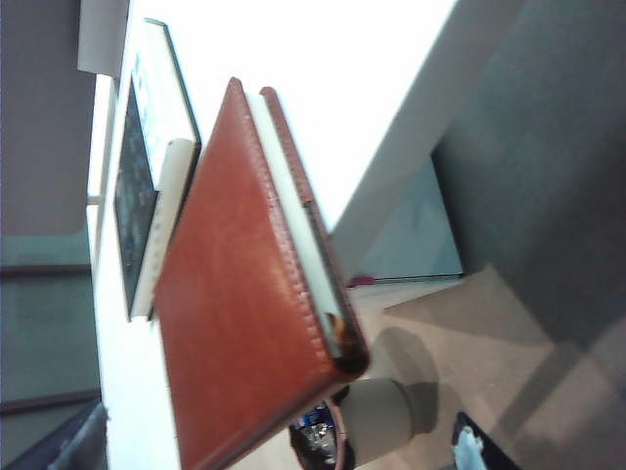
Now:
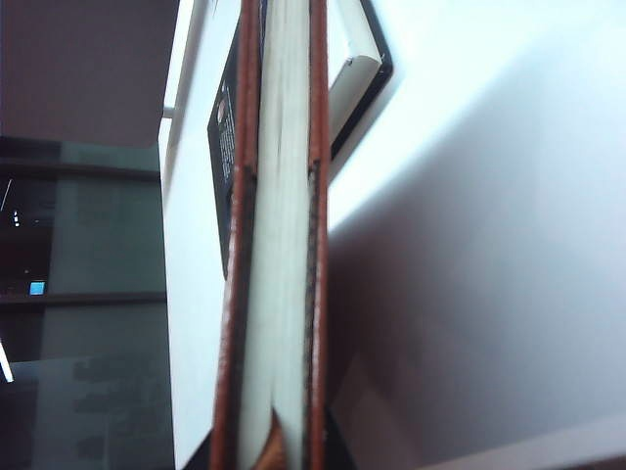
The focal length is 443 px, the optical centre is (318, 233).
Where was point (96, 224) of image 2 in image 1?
[37, 325]
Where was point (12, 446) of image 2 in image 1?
out of view
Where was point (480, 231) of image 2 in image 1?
hidden
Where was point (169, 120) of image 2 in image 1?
[95, 206]
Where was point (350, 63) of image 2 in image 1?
[170, 143]
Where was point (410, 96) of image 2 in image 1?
hidden
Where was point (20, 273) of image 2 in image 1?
out of view
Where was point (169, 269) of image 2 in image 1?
[102, 343]
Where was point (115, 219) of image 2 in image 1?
[57, 317]
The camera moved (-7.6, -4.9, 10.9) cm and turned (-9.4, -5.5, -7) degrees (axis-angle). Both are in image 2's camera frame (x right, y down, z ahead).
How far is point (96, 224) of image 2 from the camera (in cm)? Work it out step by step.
Same point in image 1: (37, 325)
Lens distortion: small
Without the rotation = (37, 325) rotated by (9.4, 5.5, 7) degrees = (93, 218)
Disparity in y = 218 − 224 = -6 px, too small to triangulate
Estimated depth ≈ 307.6 cm
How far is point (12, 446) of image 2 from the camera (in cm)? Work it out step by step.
Same point in image 1: out of view, so can't triangulate
Estimated depth ≈ 242.2 cm
